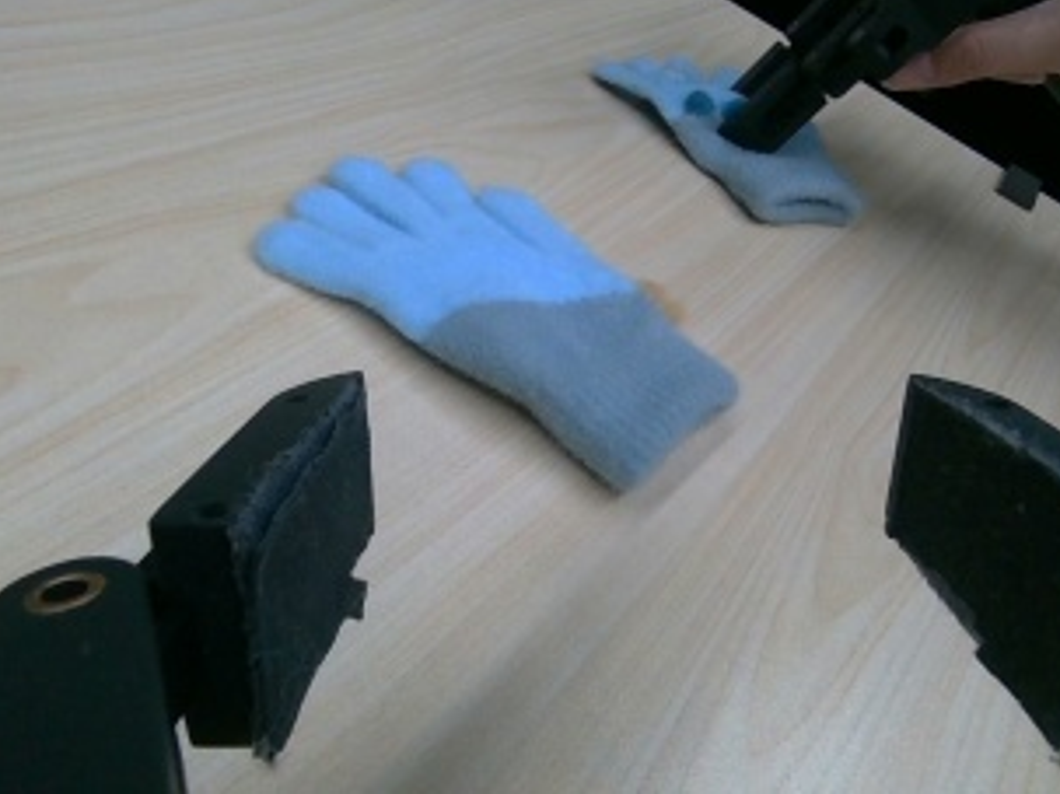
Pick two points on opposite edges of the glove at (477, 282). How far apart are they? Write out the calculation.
True size ~ 12.9 cm
Endpoints: (325, 186), (700, 424)
Apparent size = sqrt((700 - 325)**2 + (424 - 186)**2) = 444 px
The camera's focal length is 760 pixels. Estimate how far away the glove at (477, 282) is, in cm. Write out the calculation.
Depth = focal length * true size / apparent size = 760 * 12.9 / 444 = 22.1 cm
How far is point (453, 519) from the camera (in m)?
0.171
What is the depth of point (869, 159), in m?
0.378
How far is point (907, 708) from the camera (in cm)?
17.4
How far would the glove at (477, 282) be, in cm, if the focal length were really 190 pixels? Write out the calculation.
Depth = focal length * true size / apparent size = 190 * 12.9 / 444 = 5.5 cm
